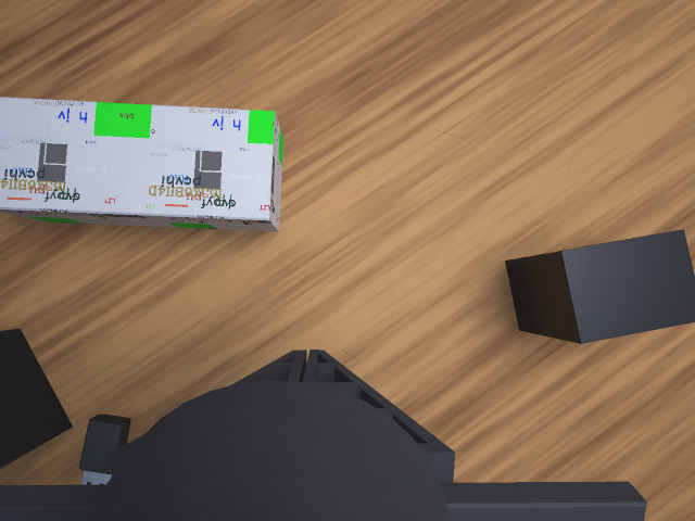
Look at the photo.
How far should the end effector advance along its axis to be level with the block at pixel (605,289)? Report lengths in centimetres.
1.9 cm
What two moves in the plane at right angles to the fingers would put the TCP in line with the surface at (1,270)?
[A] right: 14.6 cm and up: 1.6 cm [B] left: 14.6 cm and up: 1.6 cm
B
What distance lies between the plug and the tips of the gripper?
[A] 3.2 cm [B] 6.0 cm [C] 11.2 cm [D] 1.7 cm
C
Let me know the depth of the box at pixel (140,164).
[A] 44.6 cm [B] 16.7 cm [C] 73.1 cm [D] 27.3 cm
B
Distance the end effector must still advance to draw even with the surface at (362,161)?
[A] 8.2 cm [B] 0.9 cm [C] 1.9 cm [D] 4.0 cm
A
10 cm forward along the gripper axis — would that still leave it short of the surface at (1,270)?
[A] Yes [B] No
B
